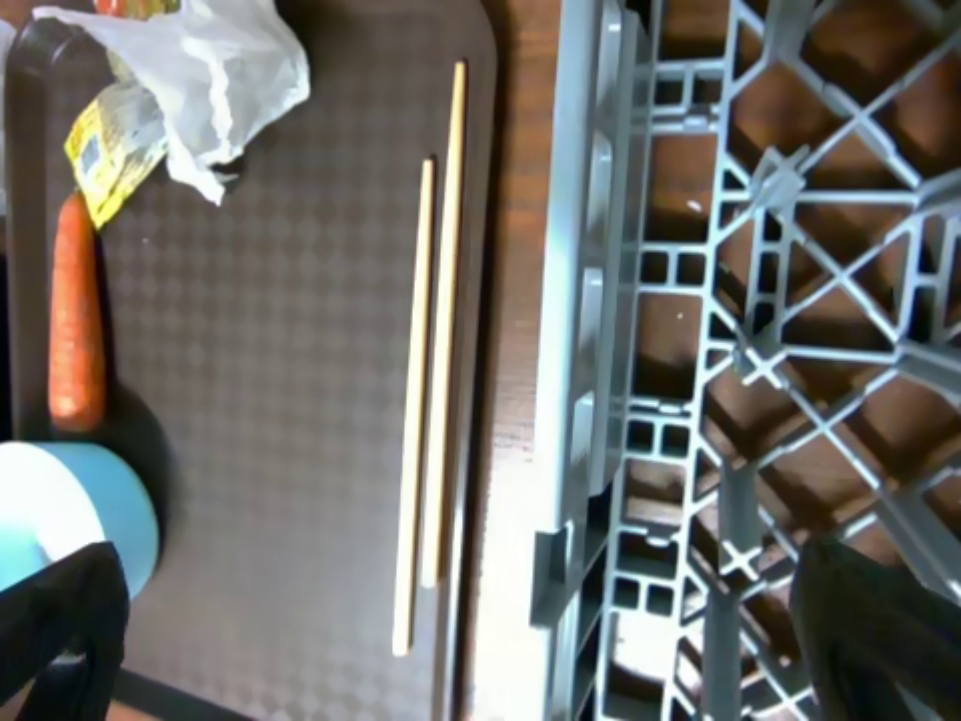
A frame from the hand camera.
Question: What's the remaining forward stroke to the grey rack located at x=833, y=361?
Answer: 5.7 inches

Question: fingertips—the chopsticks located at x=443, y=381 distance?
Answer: 8.1 inches

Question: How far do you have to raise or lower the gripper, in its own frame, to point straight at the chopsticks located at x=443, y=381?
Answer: down by 2.5 inches

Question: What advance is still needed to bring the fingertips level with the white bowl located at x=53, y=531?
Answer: 9.9 inches

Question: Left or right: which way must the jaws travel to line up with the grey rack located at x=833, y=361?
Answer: right

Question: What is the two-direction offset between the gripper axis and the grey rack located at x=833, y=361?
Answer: right by 5.3 inches / down by 1.1 inches

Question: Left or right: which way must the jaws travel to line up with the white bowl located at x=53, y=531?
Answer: left

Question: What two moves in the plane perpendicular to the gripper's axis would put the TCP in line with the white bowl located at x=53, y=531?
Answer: left by 10.3 inches / down by 7.8 inches

